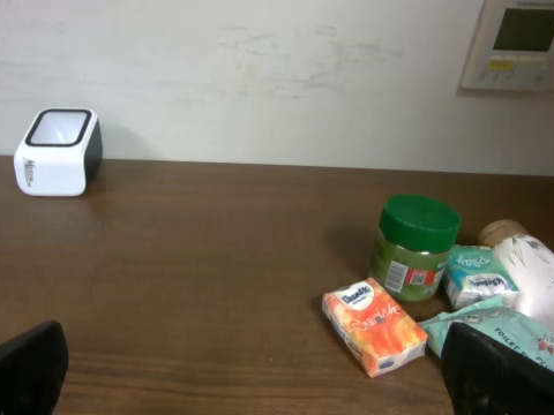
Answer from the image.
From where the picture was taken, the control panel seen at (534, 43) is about 0.55m away.
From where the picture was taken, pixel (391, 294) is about 0.36m away.
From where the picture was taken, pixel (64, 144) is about 0.48m away.
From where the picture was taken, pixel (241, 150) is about 0.61m away.
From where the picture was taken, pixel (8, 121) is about 0.57m away.
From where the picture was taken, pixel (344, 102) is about 0.59m away.
